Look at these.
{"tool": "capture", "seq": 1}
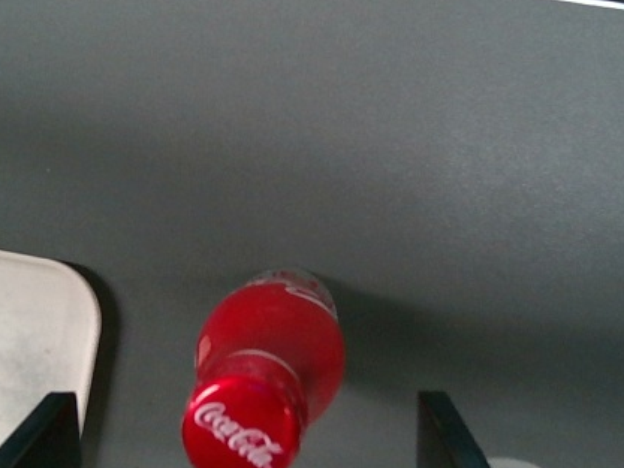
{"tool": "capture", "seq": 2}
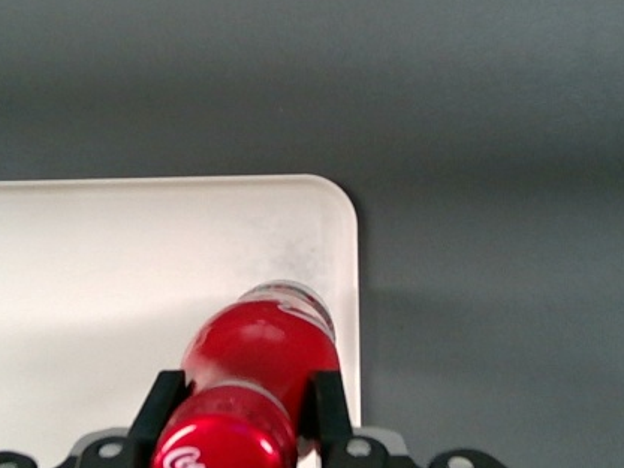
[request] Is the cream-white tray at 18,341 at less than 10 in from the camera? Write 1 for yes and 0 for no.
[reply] 0
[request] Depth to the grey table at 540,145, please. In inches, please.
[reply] 15.6
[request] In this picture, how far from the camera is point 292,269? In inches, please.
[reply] 15.7
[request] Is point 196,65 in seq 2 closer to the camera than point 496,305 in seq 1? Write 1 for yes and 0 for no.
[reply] 0
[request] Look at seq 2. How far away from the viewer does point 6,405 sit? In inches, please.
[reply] 15.9
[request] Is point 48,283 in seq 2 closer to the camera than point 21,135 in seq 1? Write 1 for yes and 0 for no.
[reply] 0
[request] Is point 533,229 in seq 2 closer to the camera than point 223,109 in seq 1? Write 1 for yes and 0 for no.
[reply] 0
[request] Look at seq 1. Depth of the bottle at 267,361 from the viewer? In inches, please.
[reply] 5.3
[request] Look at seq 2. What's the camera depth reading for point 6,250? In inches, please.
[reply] 15.8
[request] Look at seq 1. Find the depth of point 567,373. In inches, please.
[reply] 12.4
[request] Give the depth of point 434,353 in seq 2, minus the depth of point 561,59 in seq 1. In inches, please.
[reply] 3.3
